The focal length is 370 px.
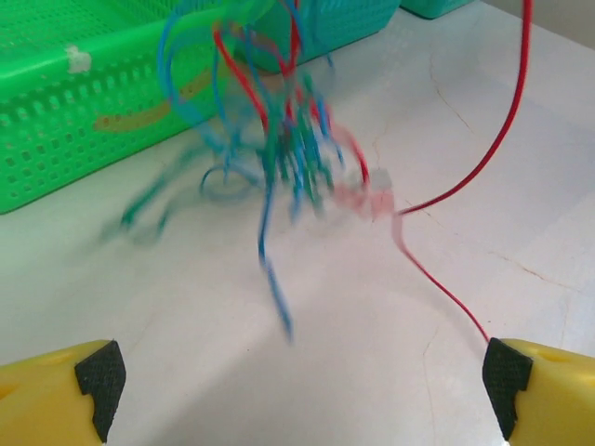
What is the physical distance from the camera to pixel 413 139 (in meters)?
0.31

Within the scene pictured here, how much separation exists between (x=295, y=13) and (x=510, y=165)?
0.705ft

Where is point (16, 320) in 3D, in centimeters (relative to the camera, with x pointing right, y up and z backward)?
(-13.8, -4.8, -17.7)

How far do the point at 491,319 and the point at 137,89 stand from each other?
0.24 meters

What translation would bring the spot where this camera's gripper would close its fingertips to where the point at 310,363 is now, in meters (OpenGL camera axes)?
(0.005, -0.037, -0.091)

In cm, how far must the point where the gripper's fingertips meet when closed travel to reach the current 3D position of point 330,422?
9.7

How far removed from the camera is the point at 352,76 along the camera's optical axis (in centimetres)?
35.8

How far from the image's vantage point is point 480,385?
190mm

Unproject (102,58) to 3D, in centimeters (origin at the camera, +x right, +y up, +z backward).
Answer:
(-8.6, 7.3, -16.0)

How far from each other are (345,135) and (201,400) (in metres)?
0.22

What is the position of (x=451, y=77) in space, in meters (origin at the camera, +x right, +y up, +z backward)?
(0.163, 0.154, -0.385)

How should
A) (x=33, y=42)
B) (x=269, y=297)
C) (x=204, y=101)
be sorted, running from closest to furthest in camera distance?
(x=269, y=297) < (x=204, y=101) < (x=33, y=42)

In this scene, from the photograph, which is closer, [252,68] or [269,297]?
[269,297]

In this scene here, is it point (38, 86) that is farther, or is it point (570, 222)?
point (570, 222)

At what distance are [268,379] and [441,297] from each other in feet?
0.37

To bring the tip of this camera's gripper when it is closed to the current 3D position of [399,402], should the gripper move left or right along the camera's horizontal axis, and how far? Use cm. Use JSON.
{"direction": "right", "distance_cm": 4.8}

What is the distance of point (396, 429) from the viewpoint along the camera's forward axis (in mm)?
171

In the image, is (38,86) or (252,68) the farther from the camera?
(252,68)

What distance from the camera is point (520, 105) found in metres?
0.37

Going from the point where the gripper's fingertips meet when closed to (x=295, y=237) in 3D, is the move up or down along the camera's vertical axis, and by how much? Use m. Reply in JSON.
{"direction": "up", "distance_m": 0.026}

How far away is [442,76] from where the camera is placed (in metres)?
0.38

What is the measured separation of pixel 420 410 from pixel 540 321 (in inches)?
3.92

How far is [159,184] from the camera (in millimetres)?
242

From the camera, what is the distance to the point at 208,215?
232mm

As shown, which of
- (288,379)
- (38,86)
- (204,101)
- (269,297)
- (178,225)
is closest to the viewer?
(38,86)

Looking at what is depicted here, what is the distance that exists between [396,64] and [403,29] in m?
0.09

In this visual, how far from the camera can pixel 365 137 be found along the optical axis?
302 mm
